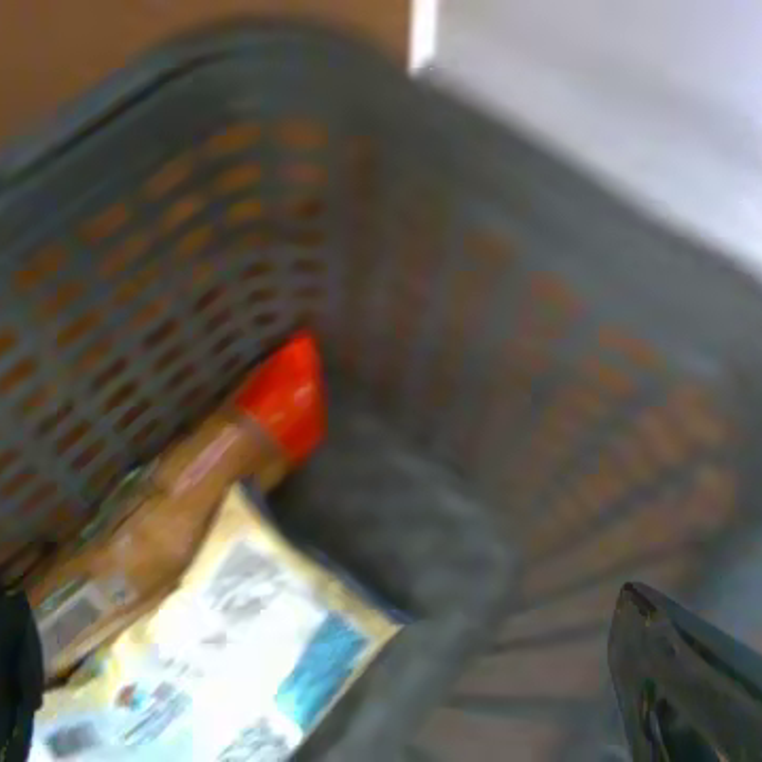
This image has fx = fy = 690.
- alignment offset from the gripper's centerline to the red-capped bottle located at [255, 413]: 4.9 centimeters left / 13.8 centimeters down
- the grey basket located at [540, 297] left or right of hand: right
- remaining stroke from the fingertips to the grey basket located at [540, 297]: 21.5 centimeters
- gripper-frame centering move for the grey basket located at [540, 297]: 9.1 centimeters right / 2.6 centimeters down
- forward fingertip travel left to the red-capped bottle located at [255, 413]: 31.4 centimeters
